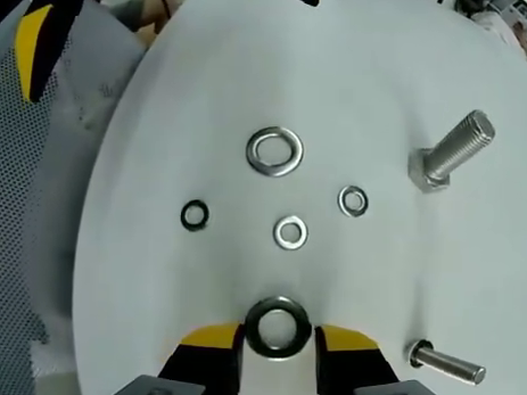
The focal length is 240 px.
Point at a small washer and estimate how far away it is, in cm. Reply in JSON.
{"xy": [290, 221], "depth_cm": 13.5}
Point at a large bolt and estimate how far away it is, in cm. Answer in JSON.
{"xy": [433, 165], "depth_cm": 12.1}
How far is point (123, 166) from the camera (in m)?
0.148
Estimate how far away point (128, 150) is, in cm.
15.1
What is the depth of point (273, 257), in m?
0.130
